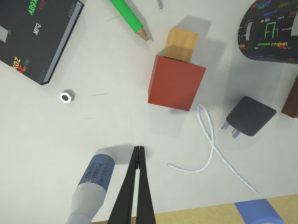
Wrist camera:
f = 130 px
- camera range to the bottle located at (92, 187) (metres): 0.178
- camera-to-charger located at (248, 117) distance (metres): 0.175
- measured depth of the nut located at (64, 98) (metres): 0.199
- measured depth of the block located at (174, 83) (metres): 0.140
- estimated depth of the point at (134, 211) (metres): 0.345
- farther target (the point at (111, 148), the point at (153, 191)): point at (153, 191)
